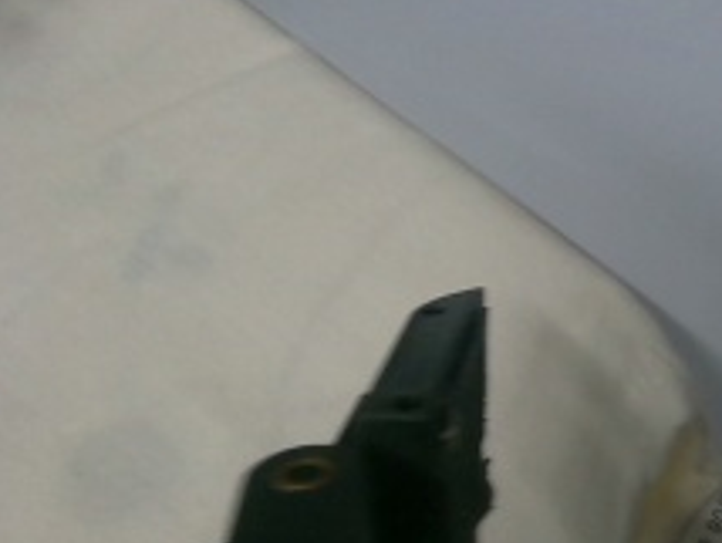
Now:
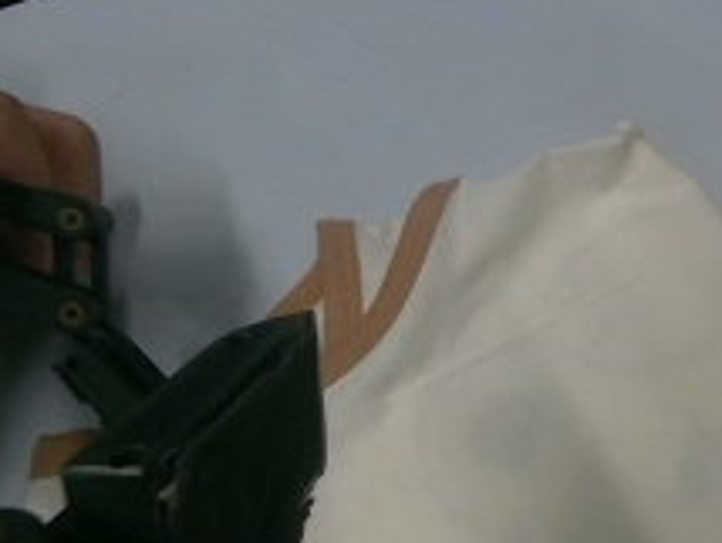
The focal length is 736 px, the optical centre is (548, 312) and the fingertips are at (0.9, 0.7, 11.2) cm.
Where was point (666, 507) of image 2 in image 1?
[84, 200]
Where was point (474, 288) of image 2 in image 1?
out of view
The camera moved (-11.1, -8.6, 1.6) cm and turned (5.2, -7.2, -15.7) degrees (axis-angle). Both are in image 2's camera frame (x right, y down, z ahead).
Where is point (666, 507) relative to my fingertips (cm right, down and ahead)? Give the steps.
In image 1: (84, 200)
Lens distortion: small
With the camera's turn undone = (84, 200) rotated by (-5.2, 7.2, 15.7) degrees = (243, 172)
Parallax in x = 243 - 666 = -423 px
Pixels from centre = 243 - 548 = -305 px
Depth = (focal length * move right - pixels from centre * move ahead) / parallax = (736 * (-11.1) - (-305) * 1.6) / (-423) = (-8169.6 - (-488)) / (-423) = -7681.6 / (-423) = 18.2 cm
Right of the camera = (x - centre x) * depth / focal length = (666 - 548) * 18.2 / 736 = 2.9 cm
Down from the camera = (y - centre y) * depth / focal length = (507 - 312) * 18.2 / 736 = 4.8 cm
Offset = (right, down, depth) - fingertips = (2.9, 4.8, 18.2) - (0.9, 0.7, 11.2) = (2.0, 4.1, 7.0) cm
Between the fingers? no
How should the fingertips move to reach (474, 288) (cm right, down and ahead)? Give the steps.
In image 1: out of view, so can't triangulate
Depth ~ 22.6 cm
Right of the camera = (x - centre x) * depth / focal length = (474 - 548) * 22.6 / 736 = -2.3 cm
Down from the camera = (y - centre y) * depth / focal length = (288 - 312) * 22.6 / 736 = -0.7 cm
Offset = (right, down, depth) - fingertips = (-2.3, -0.7, 22.6) - (0.9, 0.7, 11.2) = (-3.2, -1.4, 11.4) cm
Between the fingers? no
